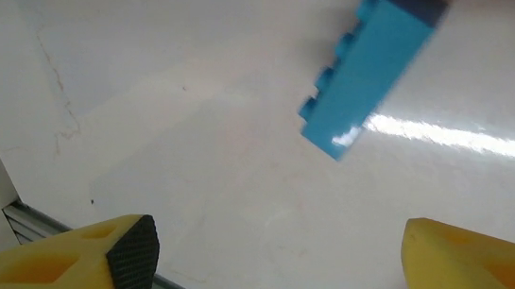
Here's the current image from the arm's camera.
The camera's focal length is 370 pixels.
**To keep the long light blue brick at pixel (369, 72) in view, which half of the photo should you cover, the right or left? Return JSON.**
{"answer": "left"}

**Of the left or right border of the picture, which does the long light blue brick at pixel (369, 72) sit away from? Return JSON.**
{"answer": "left"}

